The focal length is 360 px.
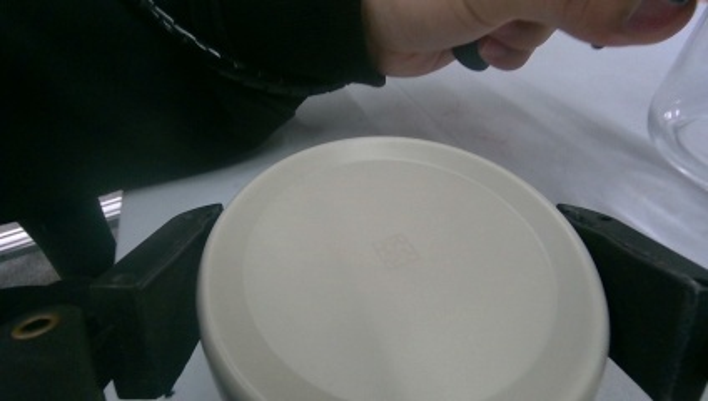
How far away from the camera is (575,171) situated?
0.196 metres

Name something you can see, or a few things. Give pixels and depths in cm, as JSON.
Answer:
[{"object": "lid", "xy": [401, 276], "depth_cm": 7.0}]

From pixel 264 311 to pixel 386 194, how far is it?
0.037 m

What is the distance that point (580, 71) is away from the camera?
267 mm

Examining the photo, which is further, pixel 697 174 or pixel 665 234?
pixel 697 174

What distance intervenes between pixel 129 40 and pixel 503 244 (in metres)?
0.185

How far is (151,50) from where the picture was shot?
17.4 centimetres

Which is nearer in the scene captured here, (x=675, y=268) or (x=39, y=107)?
(x=675, y=268)

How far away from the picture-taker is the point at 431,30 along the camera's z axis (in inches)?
6.10

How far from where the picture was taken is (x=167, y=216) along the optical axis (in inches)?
7.84

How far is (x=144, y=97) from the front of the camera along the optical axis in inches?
7.31

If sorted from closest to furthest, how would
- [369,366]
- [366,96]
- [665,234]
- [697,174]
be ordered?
[369,366] → [665,234] → [697,174] → [366,96]

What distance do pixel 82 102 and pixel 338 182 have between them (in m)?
0.165

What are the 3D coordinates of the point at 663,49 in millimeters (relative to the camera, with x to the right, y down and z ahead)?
(239, -116, 278)

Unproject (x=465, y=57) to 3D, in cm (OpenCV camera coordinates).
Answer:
(5.5, -7.0, 17.9)

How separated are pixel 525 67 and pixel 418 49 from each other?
5.97 inches

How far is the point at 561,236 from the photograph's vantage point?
7.6 cm

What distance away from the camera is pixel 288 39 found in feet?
0.562
